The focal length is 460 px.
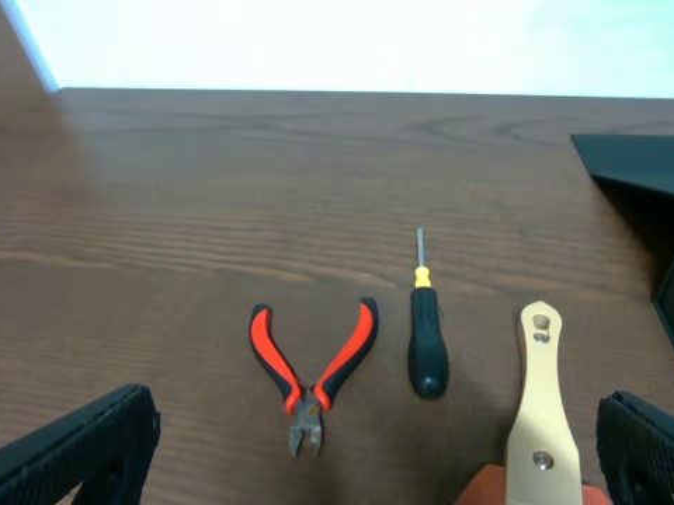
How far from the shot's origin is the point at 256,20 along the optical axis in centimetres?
59.9

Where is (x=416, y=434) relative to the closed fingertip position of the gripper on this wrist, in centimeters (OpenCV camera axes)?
(3.6, 6.5, 15.1)

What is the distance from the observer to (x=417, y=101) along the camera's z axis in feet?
1.893

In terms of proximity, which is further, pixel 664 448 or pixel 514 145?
pixel 514 145

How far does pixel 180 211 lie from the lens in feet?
1.424

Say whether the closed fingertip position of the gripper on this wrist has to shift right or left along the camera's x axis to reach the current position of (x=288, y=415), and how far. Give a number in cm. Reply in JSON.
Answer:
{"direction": "left", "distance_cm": 3.5}

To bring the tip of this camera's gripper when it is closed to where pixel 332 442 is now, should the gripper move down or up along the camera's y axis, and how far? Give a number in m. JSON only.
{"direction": "down", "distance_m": 0.069}

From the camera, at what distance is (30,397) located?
0.963ft

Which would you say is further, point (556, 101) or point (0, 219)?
point (556, 101)

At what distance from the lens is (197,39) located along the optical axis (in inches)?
24.97

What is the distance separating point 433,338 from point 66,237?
33.4 centimetres

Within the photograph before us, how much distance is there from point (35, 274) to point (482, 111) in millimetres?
483

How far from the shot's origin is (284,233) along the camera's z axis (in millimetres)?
393

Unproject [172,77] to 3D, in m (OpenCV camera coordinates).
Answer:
(-0.236, -0.252, 0.680)

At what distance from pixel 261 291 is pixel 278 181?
0.152 metres

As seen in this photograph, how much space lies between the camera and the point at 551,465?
0.210 meters

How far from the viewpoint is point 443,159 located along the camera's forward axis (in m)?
0.464

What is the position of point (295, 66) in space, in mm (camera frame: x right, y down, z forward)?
(-55, -253, 626)

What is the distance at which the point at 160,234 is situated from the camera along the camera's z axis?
0.408 metres

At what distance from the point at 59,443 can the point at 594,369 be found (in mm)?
276

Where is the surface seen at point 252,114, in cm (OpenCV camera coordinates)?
(-10.5, -17.4, 58.5)

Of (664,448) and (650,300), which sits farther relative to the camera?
(650,300)

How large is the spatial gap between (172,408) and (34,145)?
0.450 meters

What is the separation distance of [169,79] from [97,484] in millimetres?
691

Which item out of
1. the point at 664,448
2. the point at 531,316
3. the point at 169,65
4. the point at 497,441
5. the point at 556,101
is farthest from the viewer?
the point at 169,65

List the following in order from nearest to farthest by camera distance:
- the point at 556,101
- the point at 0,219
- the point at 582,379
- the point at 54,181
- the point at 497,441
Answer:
the point at 497,441 < the point at 582,379 < the point at 0,219 < the point at 54,181 < the point at 556,101

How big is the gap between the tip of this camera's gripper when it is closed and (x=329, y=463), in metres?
0.164
